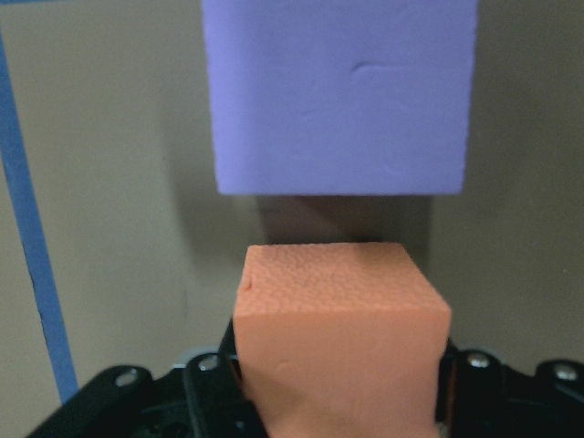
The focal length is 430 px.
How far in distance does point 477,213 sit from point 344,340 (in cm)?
8.7

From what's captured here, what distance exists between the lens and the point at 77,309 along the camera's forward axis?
184mm

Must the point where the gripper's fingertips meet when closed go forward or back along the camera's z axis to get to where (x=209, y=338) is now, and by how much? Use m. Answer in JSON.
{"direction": "forward", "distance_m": 0.027}

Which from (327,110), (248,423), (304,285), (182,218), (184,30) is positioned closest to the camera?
(248,423)

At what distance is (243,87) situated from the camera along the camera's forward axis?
10.1 centimetres

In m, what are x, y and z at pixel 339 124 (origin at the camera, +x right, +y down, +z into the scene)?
(0.010, -0.022, 0.103)

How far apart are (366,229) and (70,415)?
0.386 feet

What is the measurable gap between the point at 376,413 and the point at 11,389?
0.172 meters

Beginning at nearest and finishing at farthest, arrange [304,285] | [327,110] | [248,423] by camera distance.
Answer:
[248,423]
[327,110]
[304,285]

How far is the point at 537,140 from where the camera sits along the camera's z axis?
161 millimetres

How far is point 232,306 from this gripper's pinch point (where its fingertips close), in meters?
0.046

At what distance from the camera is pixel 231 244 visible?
17.4cm

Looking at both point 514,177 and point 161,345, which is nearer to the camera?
point 514,177

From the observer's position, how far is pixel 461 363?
105 millimetres

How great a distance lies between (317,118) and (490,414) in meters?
0.081

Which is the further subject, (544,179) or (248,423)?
(544,179)

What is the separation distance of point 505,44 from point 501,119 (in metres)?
0.027

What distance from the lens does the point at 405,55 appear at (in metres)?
0.098

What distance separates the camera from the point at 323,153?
0.343 feet

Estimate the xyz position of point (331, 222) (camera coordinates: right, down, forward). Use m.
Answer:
(0.013, 0.002, 0.171)

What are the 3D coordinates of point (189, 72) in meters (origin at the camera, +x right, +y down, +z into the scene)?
(-0.040, -0.053, 0.155)

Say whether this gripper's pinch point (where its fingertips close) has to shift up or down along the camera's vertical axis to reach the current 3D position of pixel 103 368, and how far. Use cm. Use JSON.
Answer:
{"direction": "down", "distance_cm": 2.9}

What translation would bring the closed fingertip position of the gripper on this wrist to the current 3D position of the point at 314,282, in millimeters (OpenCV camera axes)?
(-7, -19, -29)

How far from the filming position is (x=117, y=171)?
16.7 cm

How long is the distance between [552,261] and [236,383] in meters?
0.142

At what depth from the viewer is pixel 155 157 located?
0.165 meters

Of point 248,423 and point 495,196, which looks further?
point 495,196
